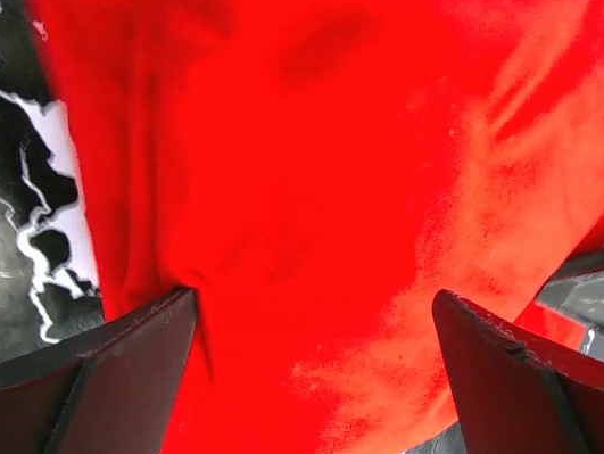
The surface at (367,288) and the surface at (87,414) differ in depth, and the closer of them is the surface at (87,414).
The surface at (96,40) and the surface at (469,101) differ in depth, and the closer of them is the surface at (96,40).
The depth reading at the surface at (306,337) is 15.1 centimeters.
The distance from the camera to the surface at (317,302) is 14.8 centimeters.
